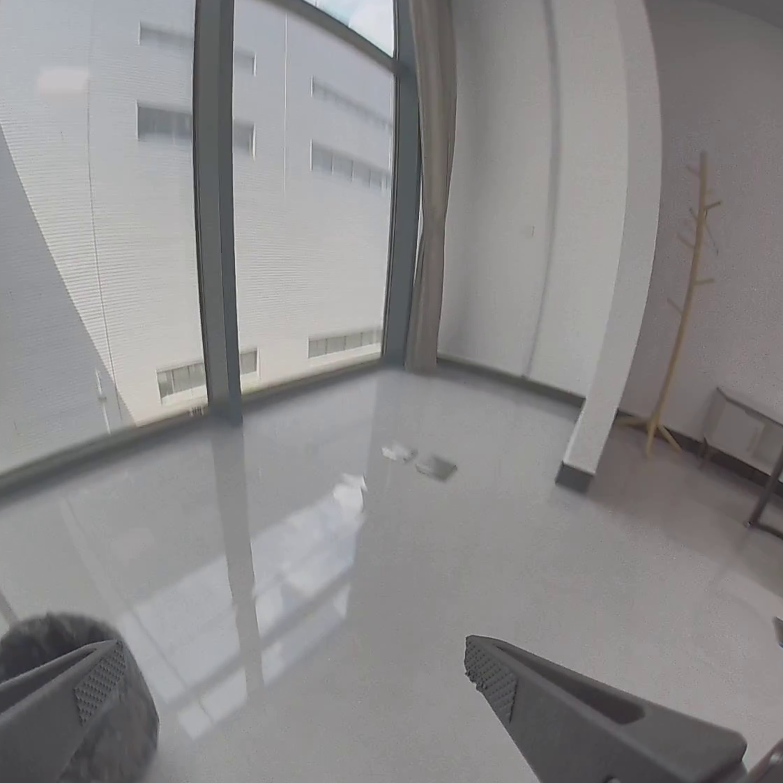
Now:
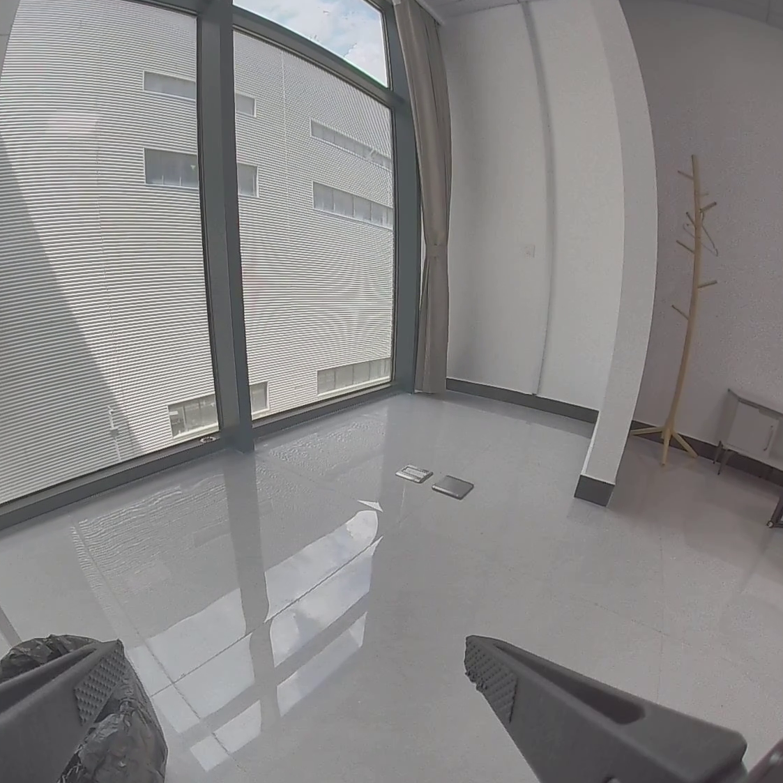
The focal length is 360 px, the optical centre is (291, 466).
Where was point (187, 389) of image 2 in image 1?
[177, 355]
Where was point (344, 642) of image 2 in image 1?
[328, 613]
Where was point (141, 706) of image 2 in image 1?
[135, 681]
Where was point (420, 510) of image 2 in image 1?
[404, 488]
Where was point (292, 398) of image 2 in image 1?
[282, 366]
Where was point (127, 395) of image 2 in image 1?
[116, 360]
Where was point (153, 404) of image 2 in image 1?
[142, 370]
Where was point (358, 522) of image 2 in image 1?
[343, 496]
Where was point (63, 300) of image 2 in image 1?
[51, 262]
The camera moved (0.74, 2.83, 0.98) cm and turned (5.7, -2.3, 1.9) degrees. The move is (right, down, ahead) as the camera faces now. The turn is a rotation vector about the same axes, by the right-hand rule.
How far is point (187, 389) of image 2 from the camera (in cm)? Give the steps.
Same point in image 1: (177, 355)
Lens distortion: small
With the camera's turn undone = (177, 355) rotated by (-5.7, 2.3, -1.9) degrees = (192, 398)
Shift in y = 398 − 389 = 9 px, too small to triangulate
Depth by eye ≈ 152.5 cm
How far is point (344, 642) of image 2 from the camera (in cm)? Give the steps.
Same point in image 1: (328, 613)
Lens distortion: too large to triangulate
Depth by eye ≈ 69.9 cm
